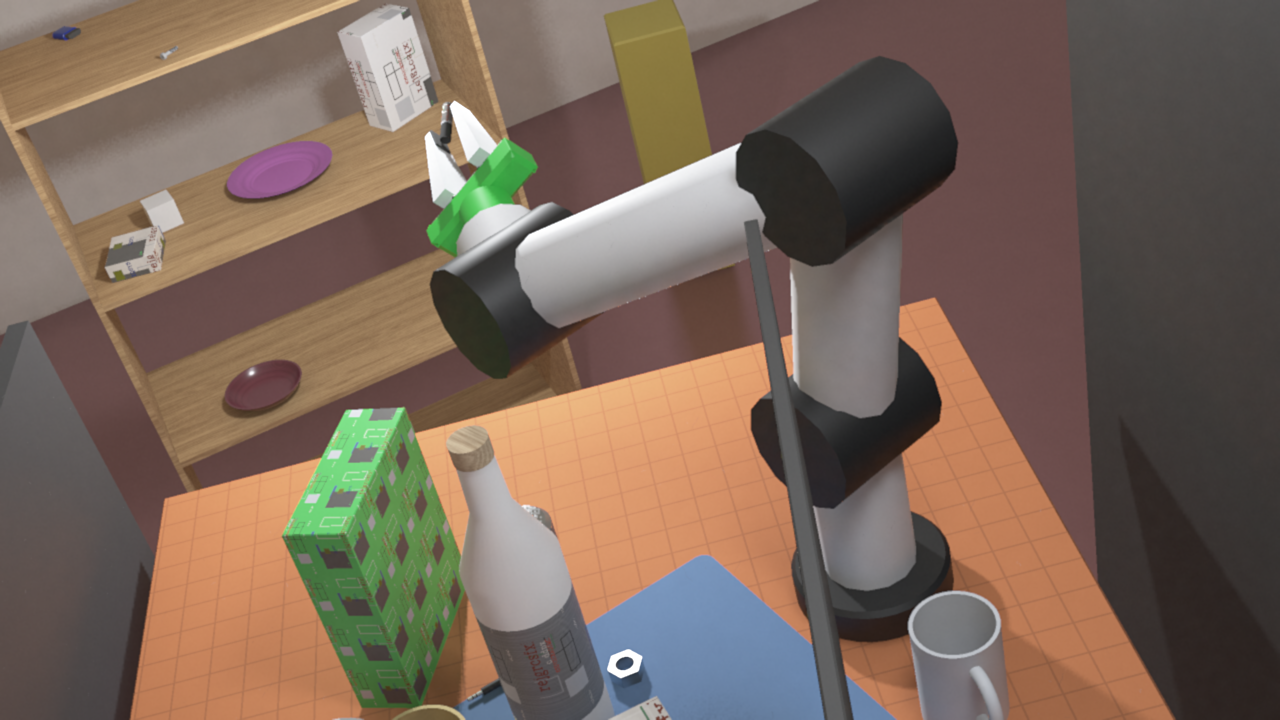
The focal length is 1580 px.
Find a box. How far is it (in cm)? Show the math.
Location: (378, 557)
Opposite edges: (331, 439), (426, 691)
Size in the image = sqrt((426 - 331)**2 + (691 - 439)**2) = 269 px
Physical size ~ 22.7 cm
Depth = focal length * physical size / size in the image = 1580 * 22.7 / 269 = 133.3 cm
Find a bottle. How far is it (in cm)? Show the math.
Location: (523, 596)
Opposite edges: (468, 595), (565, 563)
Size in the image = sqrt((565 - 468)**2 + (595 - 563)**2) = 102 px
Physical size ~ 7.3 cm
Depth = focal length * physical size / size in the image = 1580 * 7.3 / 102 = 113.1 cm
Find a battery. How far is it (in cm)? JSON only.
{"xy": [446, 124], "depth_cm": 145.7}
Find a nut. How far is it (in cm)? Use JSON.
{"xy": [629, 674], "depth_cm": 127.6}
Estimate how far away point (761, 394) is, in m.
1.557
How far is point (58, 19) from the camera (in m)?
3.207
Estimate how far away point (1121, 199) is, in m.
1.461
